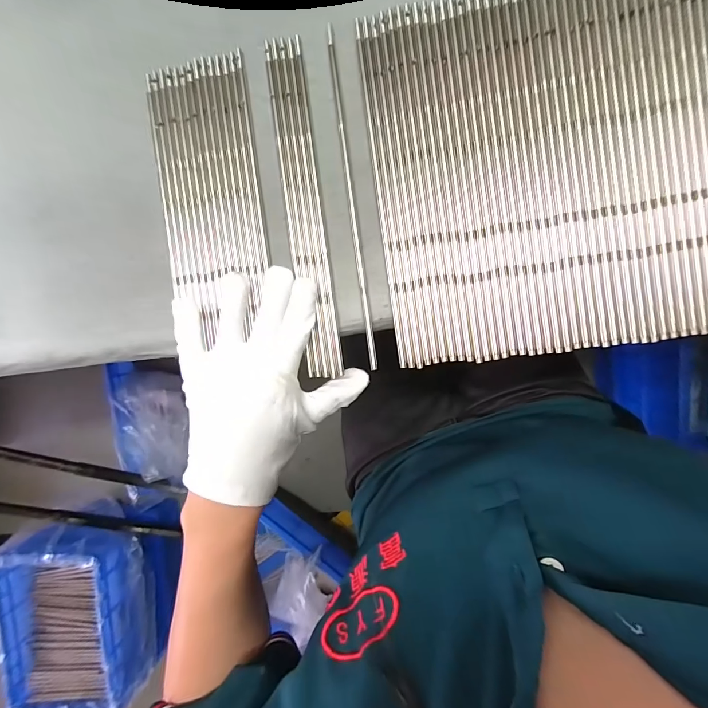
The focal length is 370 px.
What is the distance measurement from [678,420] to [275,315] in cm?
73.5

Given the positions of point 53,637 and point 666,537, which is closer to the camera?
point 666,537

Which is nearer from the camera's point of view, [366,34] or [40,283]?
[366,34]

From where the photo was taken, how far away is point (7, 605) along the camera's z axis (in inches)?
35.32

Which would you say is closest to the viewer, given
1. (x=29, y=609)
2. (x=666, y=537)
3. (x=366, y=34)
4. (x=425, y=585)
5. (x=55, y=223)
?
(x=666, y=537)

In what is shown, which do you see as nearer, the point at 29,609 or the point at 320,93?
the point at 320,93

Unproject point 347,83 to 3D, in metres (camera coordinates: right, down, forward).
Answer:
(-0.004, -0.199, 0.271)

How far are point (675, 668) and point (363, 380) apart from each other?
21.6 centimetres

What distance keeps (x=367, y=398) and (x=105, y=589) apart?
2.864 feet

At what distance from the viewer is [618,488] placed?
19.9 centimetres

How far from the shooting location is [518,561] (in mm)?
187

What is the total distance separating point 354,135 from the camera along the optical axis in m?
0.273

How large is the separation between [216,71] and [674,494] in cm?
40.6

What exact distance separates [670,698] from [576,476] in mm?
99

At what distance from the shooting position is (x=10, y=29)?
1.014 feet

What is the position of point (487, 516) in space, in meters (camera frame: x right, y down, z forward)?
(0.076, 0.094, 0.211)

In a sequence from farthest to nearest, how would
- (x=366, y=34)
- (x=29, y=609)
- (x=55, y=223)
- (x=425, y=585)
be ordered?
(x=29, y=609)
(x=55, y=223)
(x=366, y=34)
(x=425, y=585)

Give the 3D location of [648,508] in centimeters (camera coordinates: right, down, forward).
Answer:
(14.8, 7.7, 18.5)

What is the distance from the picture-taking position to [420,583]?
0.663 ft

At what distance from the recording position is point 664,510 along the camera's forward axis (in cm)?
18.0

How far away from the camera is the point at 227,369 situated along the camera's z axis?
10.43 inches

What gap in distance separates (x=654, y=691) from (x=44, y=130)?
0.524 metres

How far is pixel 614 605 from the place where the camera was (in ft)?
0.495
